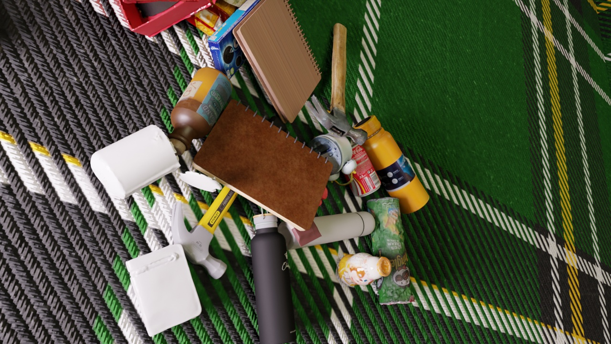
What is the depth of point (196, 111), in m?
0.68
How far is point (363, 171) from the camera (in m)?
0.90
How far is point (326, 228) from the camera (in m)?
0.83
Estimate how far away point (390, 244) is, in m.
0.90
